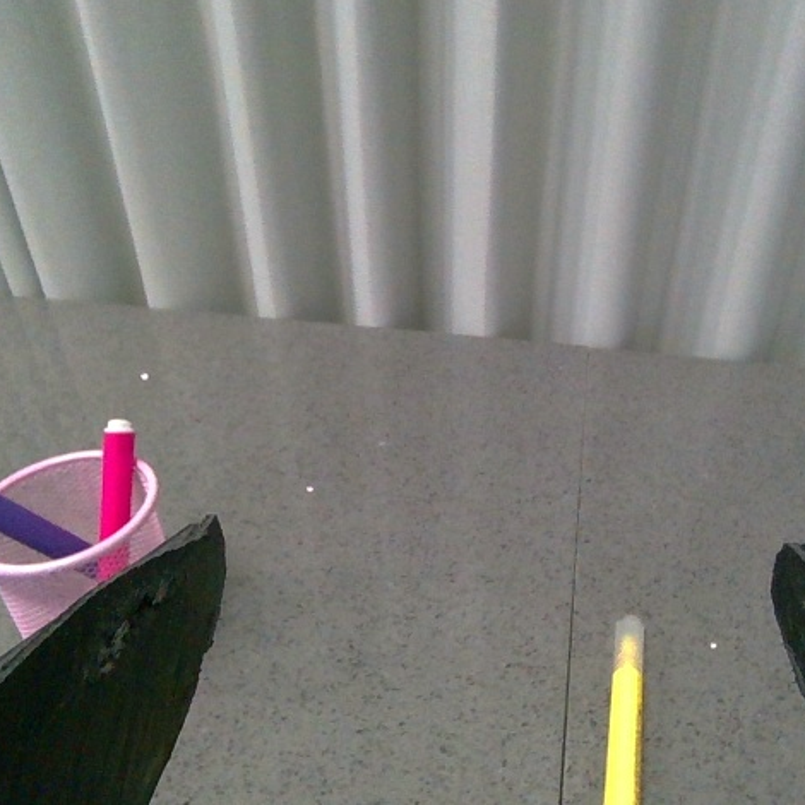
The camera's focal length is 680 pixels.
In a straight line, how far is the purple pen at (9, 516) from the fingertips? 29.7cm.
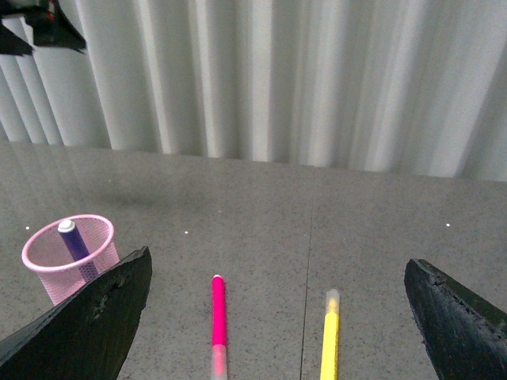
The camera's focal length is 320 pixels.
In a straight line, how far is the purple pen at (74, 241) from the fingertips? 28.5cm.
